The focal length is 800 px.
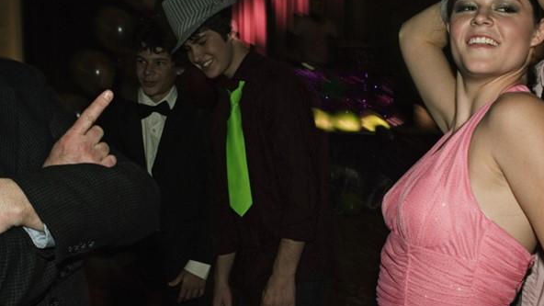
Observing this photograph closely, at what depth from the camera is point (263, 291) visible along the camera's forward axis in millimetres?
2978

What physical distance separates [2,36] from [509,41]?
293 inches

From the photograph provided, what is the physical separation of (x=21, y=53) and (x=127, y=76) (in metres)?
2.94

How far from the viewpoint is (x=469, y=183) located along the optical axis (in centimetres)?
146

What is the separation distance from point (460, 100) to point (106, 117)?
7.56 feet

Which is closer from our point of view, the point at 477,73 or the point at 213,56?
the point at 477,73

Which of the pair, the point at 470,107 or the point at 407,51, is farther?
the point at 407,51

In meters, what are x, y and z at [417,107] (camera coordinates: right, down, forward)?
(1.79, -0.55, 9.72)

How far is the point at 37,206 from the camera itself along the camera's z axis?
58.6 inches

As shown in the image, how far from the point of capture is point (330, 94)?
27.9 feet

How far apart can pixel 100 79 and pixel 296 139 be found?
3410 mm

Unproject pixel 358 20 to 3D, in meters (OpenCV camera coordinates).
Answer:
(1.32, -2.01, 12.02)

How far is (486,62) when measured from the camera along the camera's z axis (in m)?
1.56

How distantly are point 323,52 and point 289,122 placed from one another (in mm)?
6084

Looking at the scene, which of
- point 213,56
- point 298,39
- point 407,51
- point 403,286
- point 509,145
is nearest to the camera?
point 509,145

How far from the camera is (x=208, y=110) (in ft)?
11.7

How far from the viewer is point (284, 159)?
2929 millimetres

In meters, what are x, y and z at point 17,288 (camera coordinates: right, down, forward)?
(-0.45, 0.24, 1.44)

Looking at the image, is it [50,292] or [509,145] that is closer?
[509,145]

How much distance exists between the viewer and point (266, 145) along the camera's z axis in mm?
3003

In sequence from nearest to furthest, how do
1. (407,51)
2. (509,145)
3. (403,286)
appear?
1. (509,145)
2. (403,286)
3. (407,51)

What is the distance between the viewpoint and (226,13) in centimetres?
326

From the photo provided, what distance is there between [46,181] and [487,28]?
2.98 feet
